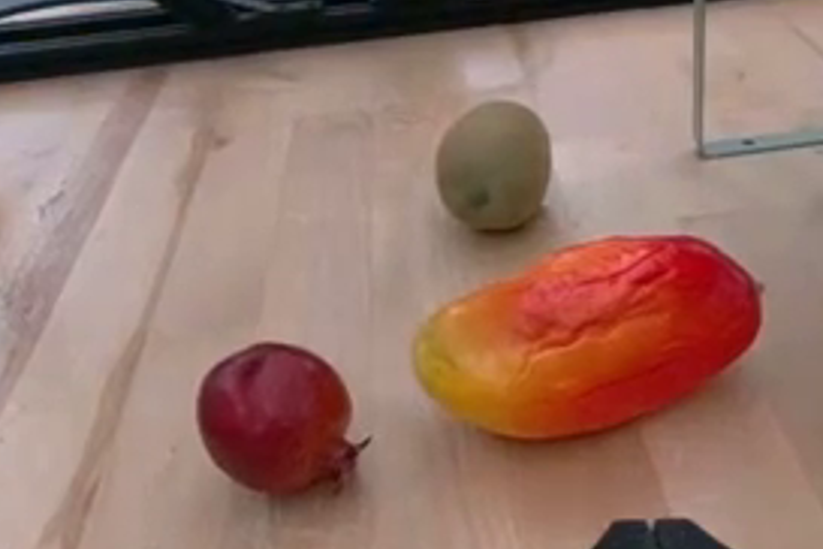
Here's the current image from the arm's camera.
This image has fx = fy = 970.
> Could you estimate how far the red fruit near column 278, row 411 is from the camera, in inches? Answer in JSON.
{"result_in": 12}
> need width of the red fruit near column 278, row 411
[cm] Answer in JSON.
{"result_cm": 5}
